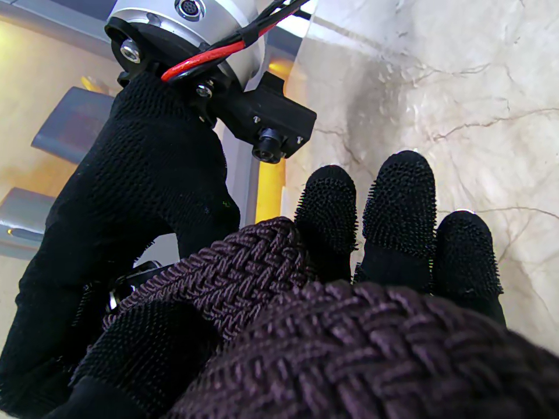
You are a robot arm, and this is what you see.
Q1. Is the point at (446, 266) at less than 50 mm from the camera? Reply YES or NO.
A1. NO

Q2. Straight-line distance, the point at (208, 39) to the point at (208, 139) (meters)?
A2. ~0.05 m

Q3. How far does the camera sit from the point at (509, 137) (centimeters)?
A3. ~19 cm

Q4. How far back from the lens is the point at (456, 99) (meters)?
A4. ~0.24 m

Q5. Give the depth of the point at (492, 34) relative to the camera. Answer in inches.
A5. ~9 in

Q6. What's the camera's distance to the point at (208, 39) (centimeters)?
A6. ~15 cm

